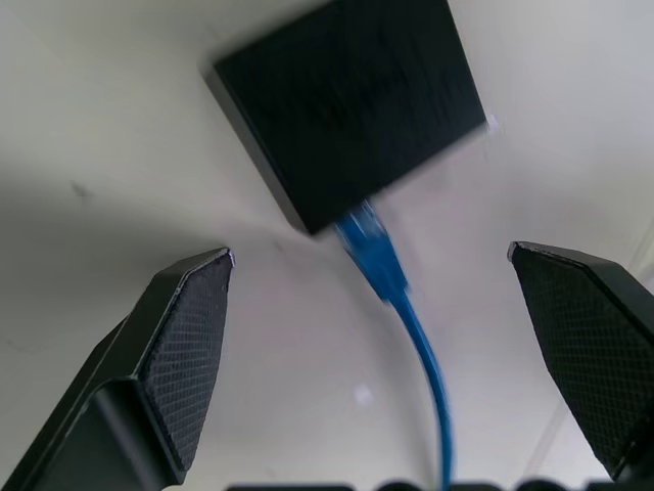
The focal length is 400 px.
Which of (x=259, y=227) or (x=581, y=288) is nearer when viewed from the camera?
(x=581, y=288)

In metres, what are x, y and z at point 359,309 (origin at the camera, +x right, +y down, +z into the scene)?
(0.011, 0.018, 0.116)

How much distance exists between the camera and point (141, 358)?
60mm

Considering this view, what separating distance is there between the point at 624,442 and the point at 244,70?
0.093 metres

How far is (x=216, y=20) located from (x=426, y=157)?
0.057m

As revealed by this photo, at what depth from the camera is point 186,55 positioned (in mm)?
88

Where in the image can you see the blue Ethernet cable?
[394,282]

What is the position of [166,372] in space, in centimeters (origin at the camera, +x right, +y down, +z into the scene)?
(-2.5, 2.0, 6.4)

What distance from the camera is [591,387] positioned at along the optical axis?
7.2cm

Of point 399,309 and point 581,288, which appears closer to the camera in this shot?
point 581,288

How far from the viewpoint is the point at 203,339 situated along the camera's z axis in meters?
0.080

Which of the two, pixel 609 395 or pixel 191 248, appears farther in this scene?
pixel 191 248

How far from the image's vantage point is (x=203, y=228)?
0.098 metres

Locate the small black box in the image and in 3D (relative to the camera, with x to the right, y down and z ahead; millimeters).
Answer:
[347,103], at (6, -31, 87)

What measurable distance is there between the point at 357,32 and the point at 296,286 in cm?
6.3

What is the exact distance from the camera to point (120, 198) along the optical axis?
0.091 meters

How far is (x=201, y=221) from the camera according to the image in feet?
0.320

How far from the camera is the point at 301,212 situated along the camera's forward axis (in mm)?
89

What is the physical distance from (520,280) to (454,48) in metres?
0.058
